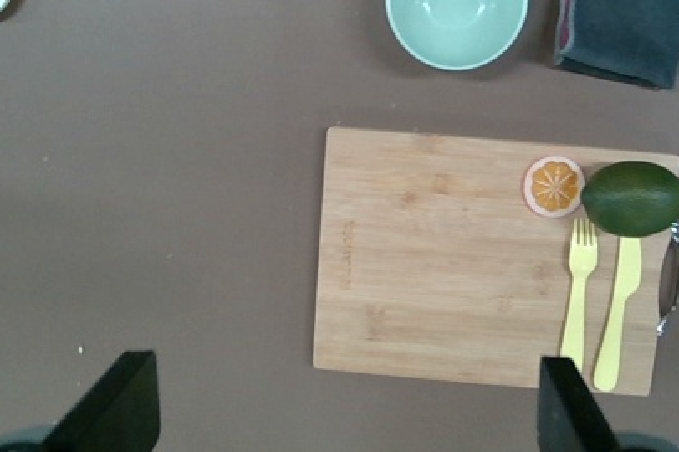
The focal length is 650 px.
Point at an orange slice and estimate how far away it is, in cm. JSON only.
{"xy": [554, 181], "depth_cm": 59.9}
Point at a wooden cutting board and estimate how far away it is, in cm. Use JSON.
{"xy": [444, 278], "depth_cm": 61.8}
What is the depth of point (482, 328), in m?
0.623
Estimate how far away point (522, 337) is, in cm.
62.2
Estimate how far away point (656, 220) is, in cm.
54.3
